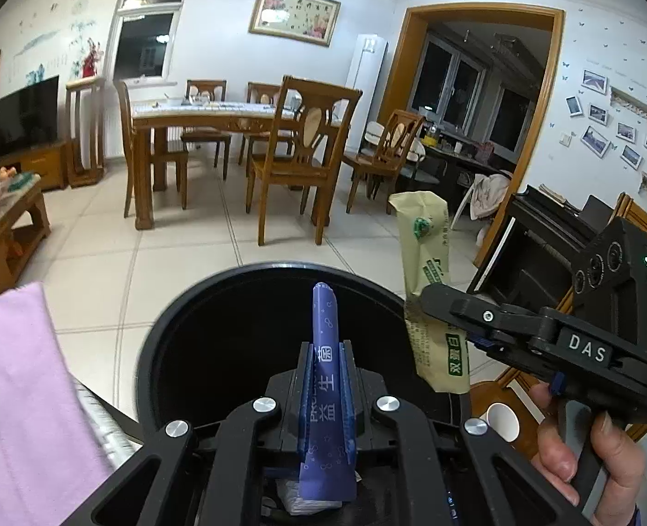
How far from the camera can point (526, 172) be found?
5.568ft

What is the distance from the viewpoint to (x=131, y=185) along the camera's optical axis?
170.4 cm

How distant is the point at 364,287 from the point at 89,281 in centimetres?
150.4

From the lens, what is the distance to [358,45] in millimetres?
2651

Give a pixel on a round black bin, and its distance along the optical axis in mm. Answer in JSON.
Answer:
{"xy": [181, 337], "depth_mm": 213}

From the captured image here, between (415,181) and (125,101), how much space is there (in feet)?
8.456

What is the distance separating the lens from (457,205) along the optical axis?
3258 mm

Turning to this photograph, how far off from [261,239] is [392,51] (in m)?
3.089

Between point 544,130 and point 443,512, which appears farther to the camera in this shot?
point 544,130

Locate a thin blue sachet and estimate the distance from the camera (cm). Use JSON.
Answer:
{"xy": [329, 388], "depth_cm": 9.4}

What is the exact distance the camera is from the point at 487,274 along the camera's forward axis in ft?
5.707

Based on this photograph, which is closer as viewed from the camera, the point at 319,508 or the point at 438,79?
the point at 319,508

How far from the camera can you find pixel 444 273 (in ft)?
0.555

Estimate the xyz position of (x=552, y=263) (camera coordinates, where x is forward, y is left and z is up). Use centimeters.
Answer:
(130.6, -138.4, 2.6)

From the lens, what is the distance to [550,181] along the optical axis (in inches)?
58.18

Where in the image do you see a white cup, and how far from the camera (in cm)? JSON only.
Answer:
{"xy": [502, 422], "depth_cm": 34.6}

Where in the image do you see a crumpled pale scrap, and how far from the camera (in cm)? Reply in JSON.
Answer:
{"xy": [308, 507], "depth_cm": 25.5}

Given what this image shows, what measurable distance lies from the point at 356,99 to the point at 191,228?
1292 mm

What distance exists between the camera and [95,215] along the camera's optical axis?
163.4 cm

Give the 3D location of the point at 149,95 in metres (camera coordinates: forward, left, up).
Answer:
(2.311, 1.924, 1.895)

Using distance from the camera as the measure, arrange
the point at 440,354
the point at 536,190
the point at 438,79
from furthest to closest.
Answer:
1. the point at 438,79
2. the point at 536,190
3. the point at 440,354
